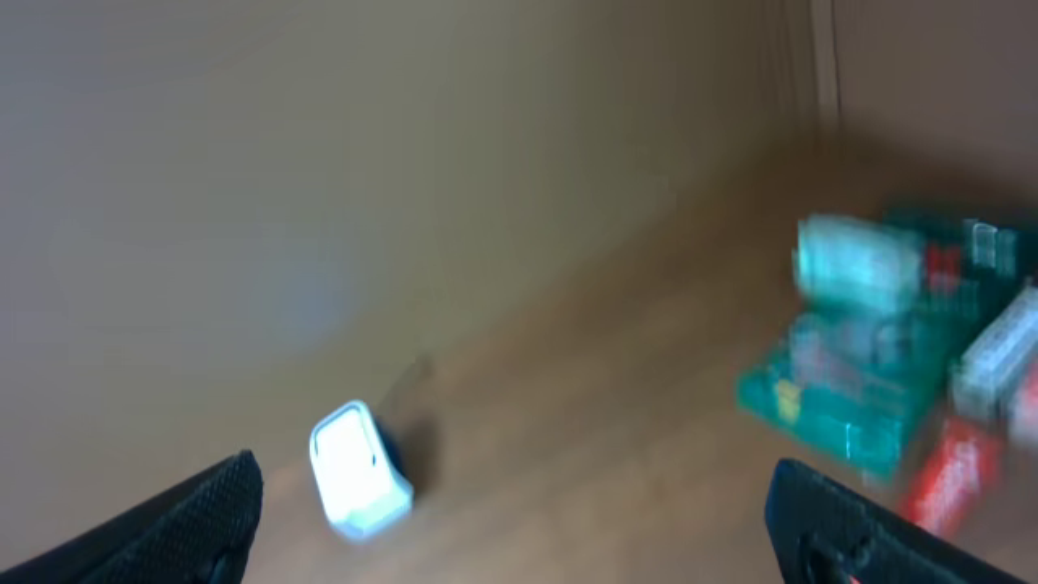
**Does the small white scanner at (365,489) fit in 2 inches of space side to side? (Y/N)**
N

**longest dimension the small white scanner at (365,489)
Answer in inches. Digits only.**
5.8

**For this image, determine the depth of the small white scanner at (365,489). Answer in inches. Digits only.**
23.5

